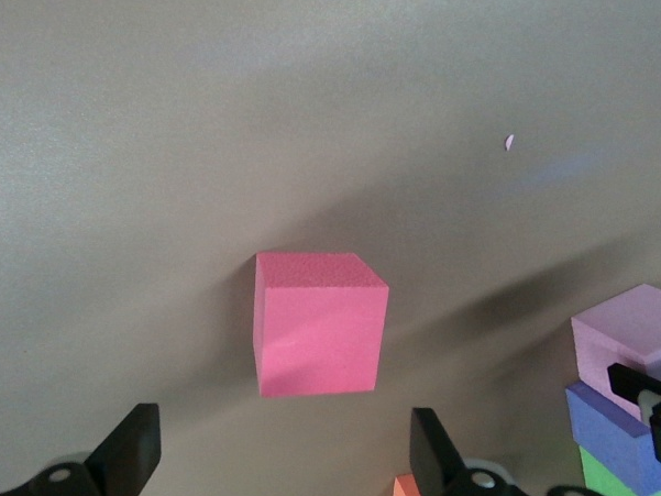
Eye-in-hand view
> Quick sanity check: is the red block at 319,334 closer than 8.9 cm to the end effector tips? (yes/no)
yes
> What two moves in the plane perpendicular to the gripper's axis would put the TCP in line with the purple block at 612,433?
right 22.7 cm; down 7.1 cm
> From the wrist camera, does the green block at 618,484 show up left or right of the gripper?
right
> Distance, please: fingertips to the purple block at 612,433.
around 27.5 cm
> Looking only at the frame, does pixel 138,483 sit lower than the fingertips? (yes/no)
yes
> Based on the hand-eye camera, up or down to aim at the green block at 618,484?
down
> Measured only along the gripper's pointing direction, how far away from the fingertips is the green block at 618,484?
around 15.9 cm
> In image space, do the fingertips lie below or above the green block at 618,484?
above
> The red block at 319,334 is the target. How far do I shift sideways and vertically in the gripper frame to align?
right 1.4 cm; up 2.6 cm
